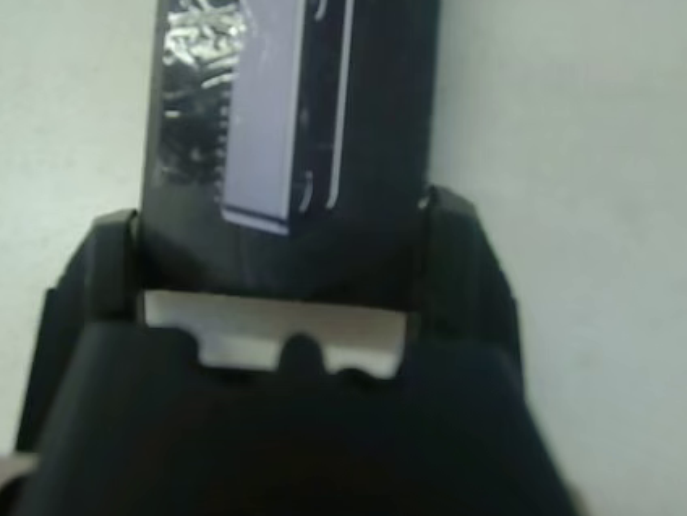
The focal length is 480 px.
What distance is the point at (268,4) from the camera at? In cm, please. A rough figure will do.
10 cm
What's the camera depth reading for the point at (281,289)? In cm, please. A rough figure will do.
9 cm
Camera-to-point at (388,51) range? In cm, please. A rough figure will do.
10 cm
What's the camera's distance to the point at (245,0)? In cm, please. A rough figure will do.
10 cm
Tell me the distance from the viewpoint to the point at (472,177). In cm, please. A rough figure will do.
13 cm
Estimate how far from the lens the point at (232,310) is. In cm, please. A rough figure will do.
12 cm
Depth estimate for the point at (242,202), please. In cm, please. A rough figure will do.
9 cm
